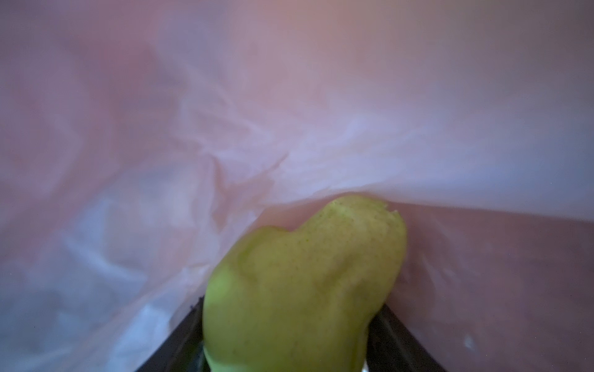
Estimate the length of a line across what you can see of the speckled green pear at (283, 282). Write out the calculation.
True span ≈ 6.5 cm
Endpoints: (208, 282), (394, 282)
Span in the image = 394 − 208 = 186 px
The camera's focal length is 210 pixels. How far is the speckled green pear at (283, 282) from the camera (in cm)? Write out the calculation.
Depth = focal length × true span / span in the image = 210 × 6.5 / 186 = 7.3 cm
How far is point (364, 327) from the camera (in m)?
0.073
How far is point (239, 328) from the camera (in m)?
0.065
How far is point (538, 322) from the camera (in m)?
0.068
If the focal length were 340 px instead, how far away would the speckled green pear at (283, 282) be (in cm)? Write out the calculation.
Depth = focal length × true span / span in the image = 340 × 6.5 / 186 = 11.9 cm
